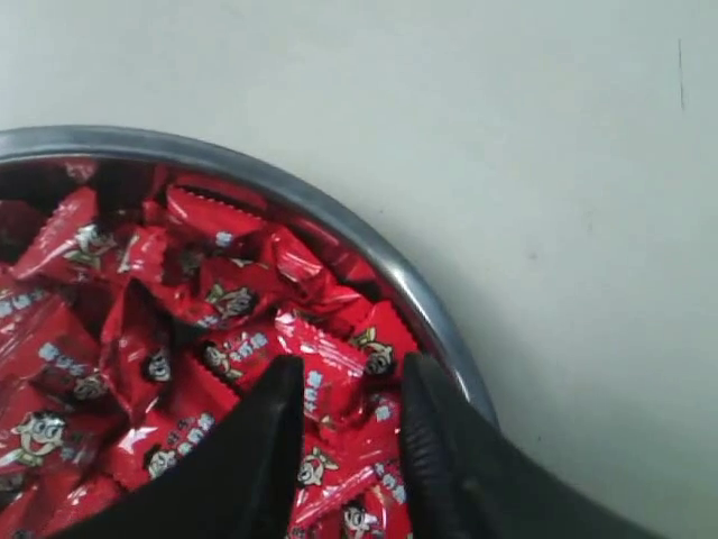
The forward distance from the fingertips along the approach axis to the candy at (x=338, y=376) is 3.2 centimetres.
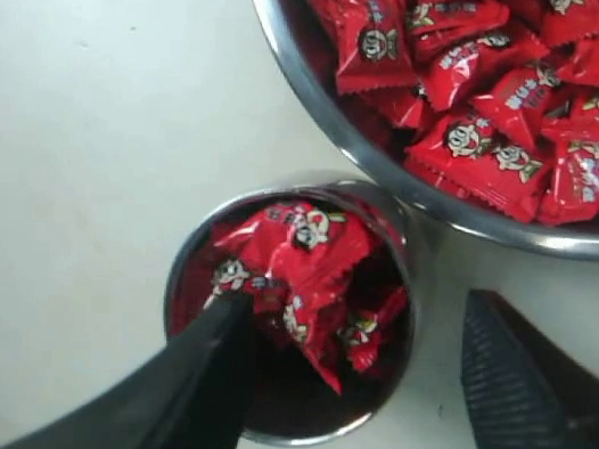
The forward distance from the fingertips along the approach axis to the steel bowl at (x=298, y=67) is 8.4 centimetres.
